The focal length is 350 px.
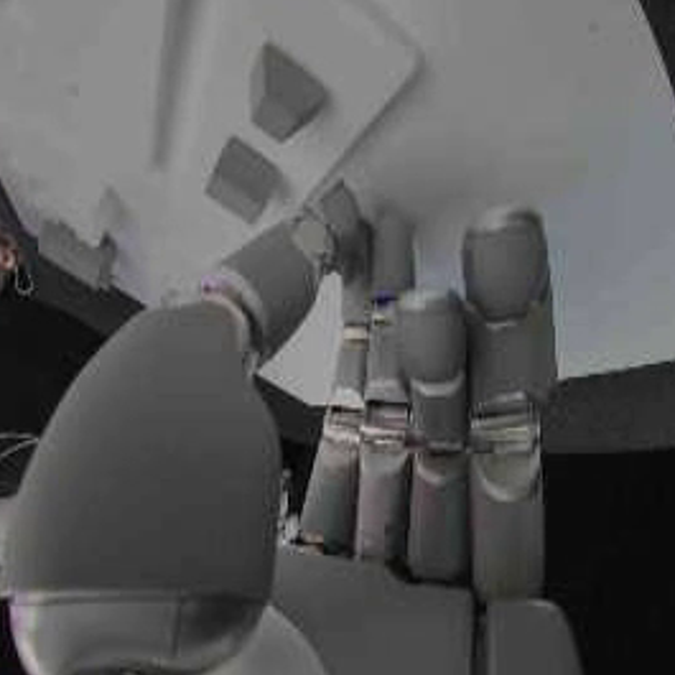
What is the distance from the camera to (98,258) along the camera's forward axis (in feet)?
0.732

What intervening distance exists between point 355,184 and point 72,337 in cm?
68.9

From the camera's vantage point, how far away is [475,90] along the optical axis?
0.290 ft

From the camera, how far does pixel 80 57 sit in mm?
93

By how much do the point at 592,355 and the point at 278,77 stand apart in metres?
0.182

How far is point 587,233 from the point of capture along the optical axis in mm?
110

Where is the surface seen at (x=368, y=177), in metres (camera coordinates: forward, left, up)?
(0.126, -0.012, 0.048)

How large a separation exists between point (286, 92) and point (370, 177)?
51 millimetres

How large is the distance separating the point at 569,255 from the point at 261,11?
0.127 meters

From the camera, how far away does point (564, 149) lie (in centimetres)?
9.1

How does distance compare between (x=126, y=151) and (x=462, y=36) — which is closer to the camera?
(x=462, y=36)

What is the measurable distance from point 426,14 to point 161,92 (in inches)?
3.73

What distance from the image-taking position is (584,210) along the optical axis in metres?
0.104

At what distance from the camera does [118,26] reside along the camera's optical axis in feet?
0.272

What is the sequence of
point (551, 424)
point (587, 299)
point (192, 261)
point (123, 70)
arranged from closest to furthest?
1. point (123, 70)
2. point (587, 299)
3. point (192, 261)
4. point (551, 424)

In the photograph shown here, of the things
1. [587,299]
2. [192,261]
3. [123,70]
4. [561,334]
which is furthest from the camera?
[192,261]

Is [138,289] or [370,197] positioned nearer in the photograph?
[370,197]

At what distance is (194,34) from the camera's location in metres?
0.093

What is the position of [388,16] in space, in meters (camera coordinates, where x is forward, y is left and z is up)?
(0.079, -0.016, 0.069)

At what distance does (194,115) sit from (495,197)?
117mm

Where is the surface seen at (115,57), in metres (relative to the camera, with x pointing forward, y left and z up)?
(0.093, 0.076, 0.083)

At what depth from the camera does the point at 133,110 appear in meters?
0.114

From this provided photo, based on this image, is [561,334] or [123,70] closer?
[123,70]
